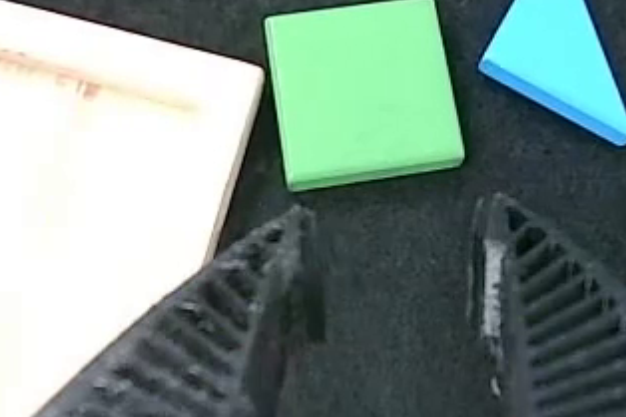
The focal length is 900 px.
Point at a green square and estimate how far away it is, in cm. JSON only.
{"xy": [361, 90], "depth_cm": 18.0}
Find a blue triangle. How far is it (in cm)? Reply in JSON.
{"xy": [545, 52], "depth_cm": 18.5}
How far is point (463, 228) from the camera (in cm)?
18.2
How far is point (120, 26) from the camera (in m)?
0.191
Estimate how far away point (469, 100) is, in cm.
19.0
